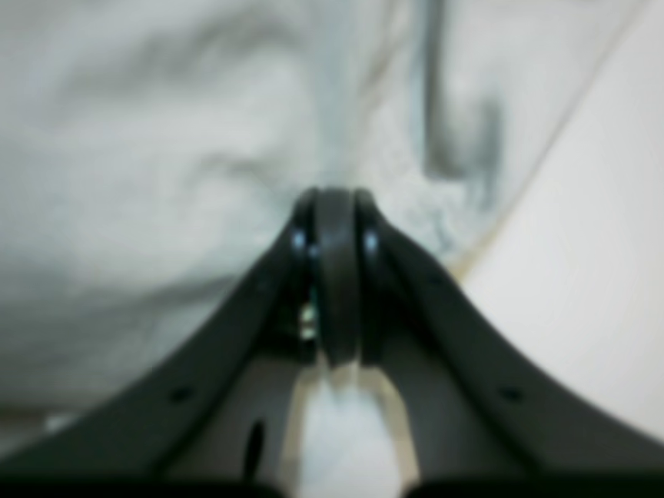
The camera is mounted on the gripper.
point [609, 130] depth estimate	124 millimeters
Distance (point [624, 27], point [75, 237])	170 millimeters
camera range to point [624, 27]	125 millimeters
